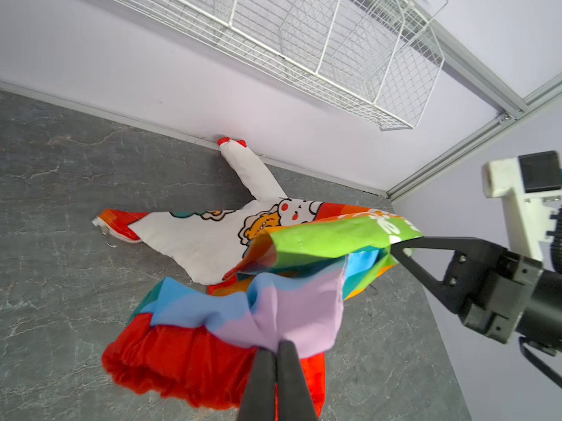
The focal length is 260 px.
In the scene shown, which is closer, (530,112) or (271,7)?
(271,7)

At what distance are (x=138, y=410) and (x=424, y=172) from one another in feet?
2.993

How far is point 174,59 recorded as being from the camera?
453 millimetres

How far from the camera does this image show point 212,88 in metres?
0.511

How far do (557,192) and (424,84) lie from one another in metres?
0.459

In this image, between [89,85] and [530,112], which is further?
[530,112]

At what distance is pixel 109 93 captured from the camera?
18.84 inches

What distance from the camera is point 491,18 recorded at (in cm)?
48.2

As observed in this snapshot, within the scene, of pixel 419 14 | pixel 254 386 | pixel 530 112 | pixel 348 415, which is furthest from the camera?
pixel 530 112

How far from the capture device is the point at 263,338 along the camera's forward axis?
92 millimetres

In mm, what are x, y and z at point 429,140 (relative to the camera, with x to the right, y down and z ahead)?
(420, -185, 759)

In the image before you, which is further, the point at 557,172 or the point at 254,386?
the point at 557,172

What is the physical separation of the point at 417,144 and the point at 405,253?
0.603 metres

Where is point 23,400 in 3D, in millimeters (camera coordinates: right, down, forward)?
(-283, 195, 275)

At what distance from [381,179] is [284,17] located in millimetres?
600

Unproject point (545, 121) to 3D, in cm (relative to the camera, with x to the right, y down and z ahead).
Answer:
(63.6, -20.1, 65.6)

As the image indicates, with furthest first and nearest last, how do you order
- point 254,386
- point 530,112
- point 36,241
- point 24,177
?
point 530,112, point 24,177, point 36,241, point 254,386

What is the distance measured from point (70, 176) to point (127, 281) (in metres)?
0.186

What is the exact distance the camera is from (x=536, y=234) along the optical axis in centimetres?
22.8

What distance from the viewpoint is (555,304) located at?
20.7 centimetres

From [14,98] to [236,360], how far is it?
22.38 inches

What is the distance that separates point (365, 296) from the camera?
637 millimetres

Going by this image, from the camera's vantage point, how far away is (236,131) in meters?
0.606
